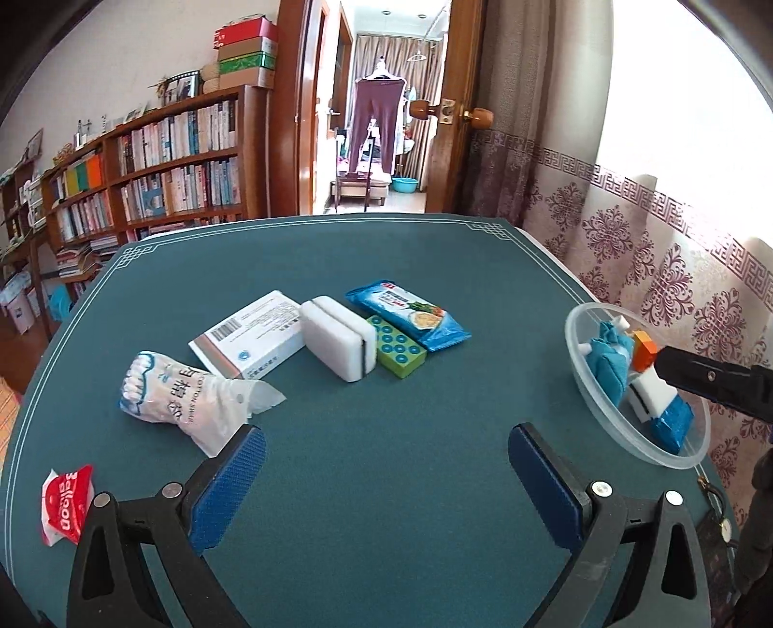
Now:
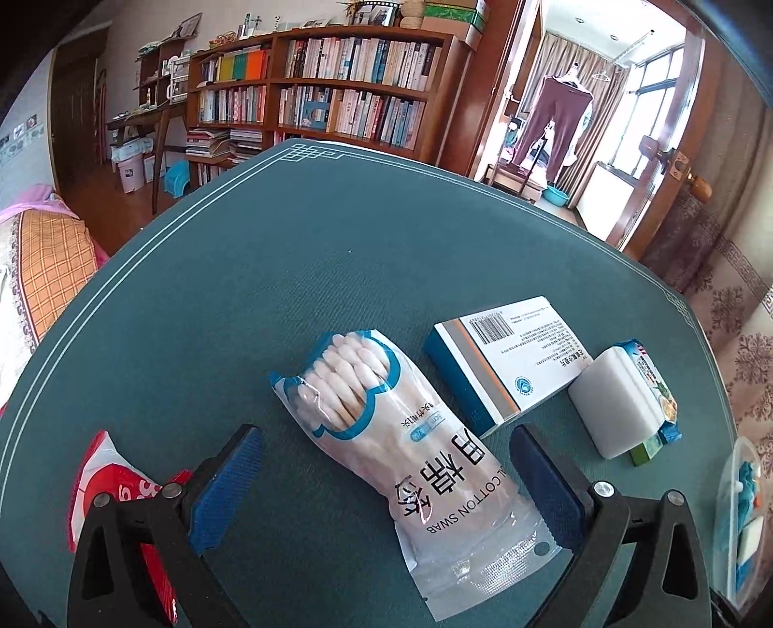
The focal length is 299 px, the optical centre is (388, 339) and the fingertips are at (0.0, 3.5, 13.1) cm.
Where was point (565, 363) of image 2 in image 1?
[284, 328]
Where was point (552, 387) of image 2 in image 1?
[269, 348]
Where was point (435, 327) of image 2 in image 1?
[188, 345]
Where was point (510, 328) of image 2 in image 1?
[239, 324]
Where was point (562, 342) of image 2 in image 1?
[284, 315]
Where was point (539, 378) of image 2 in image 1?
[257, 346]
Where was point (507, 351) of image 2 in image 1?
[235, 339]
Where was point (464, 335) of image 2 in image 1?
[205, 341]
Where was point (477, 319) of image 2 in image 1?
[216, 328]
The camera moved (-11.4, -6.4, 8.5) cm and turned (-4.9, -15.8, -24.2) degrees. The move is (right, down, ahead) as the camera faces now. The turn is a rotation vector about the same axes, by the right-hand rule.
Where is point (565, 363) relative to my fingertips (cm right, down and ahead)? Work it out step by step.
In image 1: (284, 328)
Lens distortion: too large to triangulate
Depth ~ 16.1 cm
Right of the camera ~ 11.0 cm
Down from the camera ~ 1.5 cm
Offset = (right, down, depth) - fingertips = (11.0, 1.5, 16.1) - (0.0, 3.5, 13.1) = (11.0, -2.0, 3.0) cm
Between the fingers? no
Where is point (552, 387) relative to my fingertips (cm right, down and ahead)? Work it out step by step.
In image 1: (269, 348)
Lens distortion: too large to triangulate
Depth ~ 14.8 cm
Right of the camera ~ 9.2 cm
Down from the camera ~ 2.7 cm
Offset = (right, down, depth) - fingertips = (9.2, 2.7, 14.8) - (0.0, 3.5, 13.1) = (9.2, -0.8, 1.7) cm
Between the fingers? no
